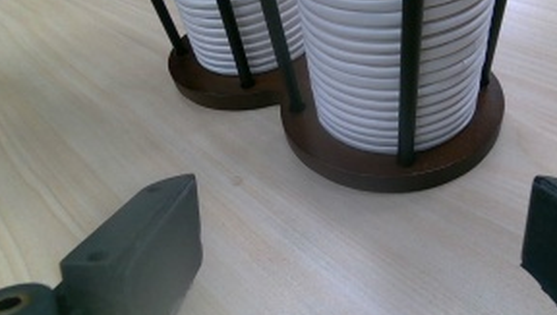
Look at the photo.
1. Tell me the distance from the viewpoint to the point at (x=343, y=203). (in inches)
About 7.0 in
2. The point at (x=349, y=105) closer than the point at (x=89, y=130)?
Yes
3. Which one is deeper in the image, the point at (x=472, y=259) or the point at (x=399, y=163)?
The point at (x=399, y=163)
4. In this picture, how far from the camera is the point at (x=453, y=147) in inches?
About 6.8 in
